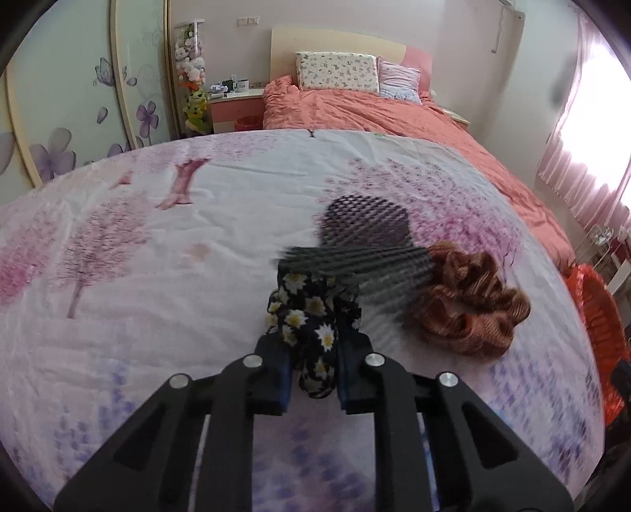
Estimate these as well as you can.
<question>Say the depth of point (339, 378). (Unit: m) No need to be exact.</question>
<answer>0.07m.</answer>
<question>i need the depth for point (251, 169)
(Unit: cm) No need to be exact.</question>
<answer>24cm.</answer>
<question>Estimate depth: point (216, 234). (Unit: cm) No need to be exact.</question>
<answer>18cm.</answer>
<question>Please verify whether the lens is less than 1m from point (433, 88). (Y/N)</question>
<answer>N.</answer>
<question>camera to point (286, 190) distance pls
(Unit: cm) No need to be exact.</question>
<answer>22cm.</answer>
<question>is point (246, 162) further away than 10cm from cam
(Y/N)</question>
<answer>Y.</answer>
